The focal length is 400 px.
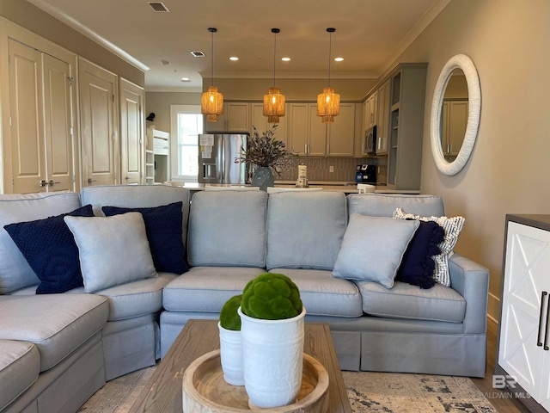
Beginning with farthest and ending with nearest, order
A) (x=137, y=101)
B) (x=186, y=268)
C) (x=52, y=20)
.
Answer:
(x=137, y=101), (x=52, y=20), (x=186, y=268)

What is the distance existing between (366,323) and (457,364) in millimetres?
537

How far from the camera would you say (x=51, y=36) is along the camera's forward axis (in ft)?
14.4

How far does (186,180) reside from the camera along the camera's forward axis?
921cm

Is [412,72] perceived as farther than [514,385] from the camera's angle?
Yes

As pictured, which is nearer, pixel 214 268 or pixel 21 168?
pixel 214 268

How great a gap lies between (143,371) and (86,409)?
0.37 meters

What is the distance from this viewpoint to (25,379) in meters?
1.42

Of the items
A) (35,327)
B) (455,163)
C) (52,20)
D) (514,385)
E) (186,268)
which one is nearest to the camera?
(35,327)

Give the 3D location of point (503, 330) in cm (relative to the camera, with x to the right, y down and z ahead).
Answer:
(116, 63, 204)

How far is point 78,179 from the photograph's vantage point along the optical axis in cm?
501

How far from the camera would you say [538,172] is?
253cm

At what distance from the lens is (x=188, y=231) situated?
2801mm

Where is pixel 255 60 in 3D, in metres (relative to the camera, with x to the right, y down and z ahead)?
(-0.31, -2.33, 6.42)

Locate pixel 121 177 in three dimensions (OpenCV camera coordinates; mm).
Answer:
(-2394, -449, 6273)

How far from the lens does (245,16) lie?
455 cm

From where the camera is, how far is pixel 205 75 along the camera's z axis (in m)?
7.36

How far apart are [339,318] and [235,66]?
5.61m

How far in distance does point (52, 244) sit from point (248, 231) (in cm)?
118

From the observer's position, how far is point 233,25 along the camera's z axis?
4.82m

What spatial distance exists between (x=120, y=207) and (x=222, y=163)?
184 inches

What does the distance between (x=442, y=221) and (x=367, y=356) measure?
0.91 meters

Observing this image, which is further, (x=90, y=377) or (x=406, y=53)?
(x=406, y=53)
